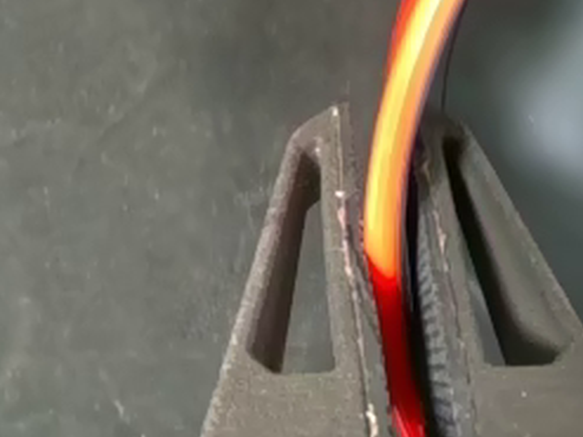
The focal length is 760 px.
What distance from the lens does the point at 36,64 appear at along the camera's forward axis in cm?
14.2

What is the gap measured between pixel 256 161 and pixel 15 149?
47 millimetres

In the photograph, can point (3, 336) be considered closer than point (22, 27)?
No

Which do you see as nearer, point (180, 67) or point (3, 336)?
point (180, 67)

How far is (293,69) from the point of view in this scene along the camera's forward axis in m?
0.139

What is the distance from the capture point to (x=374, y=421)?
0.083m

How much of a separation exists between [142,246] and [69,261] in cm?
1.6

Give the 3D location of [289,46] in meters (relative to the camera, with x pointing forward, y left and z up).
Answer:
(0.138, 0.000, 0.032)

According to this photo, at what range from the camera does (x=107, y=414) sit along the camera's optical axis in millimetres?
170

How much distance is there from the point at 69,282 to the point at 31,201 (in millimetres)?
18

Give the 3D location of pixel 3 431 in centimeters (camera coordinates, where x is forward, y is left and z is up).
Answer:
(17.3, 6.3, -4.7)

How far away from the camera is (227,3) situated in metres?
0.135

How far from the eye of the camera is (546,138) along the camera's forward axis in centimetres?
15.1

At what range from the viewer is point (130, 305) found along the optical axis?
16.0cm

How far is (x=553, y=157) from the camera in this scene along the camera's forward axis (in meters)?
0.153

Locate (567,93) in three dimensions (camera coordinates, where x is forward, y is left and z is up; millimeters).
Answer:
(148, -55, 25)

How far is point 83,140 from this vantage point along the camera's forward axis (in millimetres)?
147

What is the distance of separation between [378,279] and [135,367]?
0.077 metres

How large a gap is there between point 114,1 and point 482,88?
2.80 inches
